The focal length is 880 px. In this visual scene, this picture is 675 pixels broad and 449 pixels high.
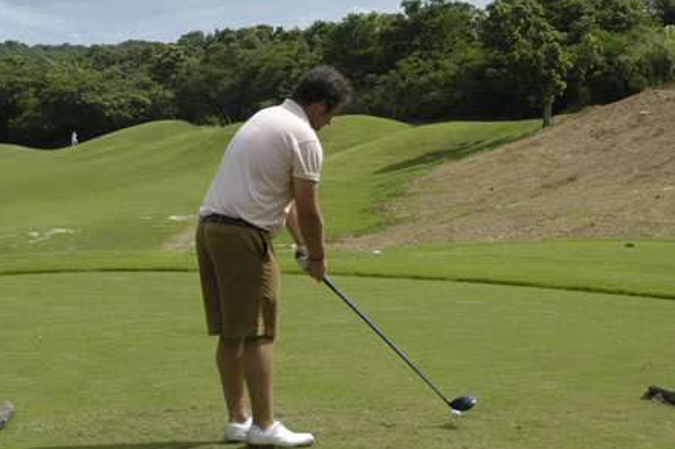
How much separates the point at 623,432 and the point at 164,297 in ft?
20.7

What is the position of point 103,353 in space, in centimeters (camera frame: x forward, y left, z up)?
(688, 186, -103)

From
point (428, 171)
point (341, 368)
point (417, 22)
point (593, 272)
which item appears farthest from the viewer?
point (417, 22)

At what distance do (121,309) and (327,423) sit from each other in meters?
4.55

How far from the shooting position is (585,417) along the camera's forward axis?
527 cm

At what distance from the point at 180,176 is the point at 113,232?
60.4 ft

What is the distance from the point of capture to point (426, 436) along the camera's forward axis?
16.0ft

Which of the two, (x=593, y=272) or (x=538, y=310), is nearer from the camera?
(x=538, y=310)

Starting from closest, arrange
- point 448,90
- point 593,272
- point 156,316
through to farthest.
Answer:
point 156,316
point 593,272
point 448,90

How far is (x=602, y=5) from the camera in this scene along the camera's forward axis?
218 ft

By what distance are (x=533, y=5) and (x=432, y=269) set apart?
92.7 ft

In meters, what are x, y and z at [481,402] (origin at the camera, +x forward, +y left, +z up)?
(5.64, -0.92, -1.14)

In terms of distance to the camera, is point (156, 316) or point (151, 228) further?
point (151, 228)

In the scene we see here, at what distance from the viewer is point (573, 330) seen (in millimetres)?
8077

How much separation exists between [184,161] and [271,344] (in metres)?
46.9

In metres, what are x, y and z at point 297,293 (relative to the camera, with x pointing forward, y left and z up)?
(10.32, 0.48, -0.82)

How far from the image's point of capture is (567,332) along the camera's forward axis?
7994 mm

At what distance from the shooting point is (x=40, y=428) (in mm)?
4975

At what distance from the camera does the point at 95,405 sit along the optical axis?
5.48m

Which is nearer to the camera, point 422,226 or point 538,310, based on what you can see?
point 538,310

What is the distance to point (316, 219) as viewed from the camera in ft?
16.2

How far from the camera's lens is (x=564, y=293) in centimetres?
1057

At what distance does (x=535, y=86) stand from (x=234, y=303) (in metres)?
34.8
